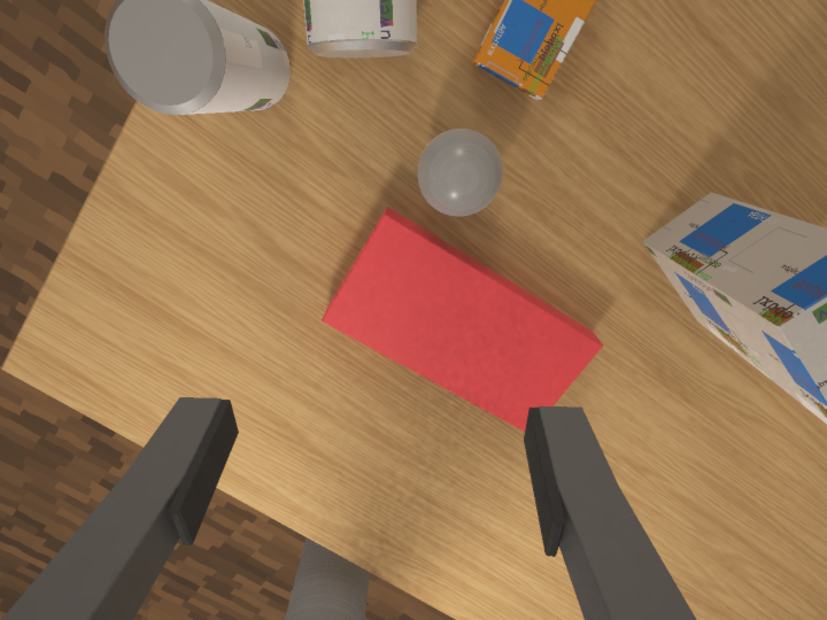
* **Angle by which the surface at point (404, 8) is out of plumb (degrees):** 35
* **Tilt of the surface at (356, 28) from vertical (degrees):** 89
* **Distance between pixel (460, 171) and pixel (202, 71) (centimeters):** 15.3
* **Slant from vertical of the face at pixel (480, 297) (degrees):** 90
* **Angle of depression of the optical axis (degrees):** 68
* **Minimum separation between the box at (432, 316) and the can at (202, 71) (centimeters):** 10.2
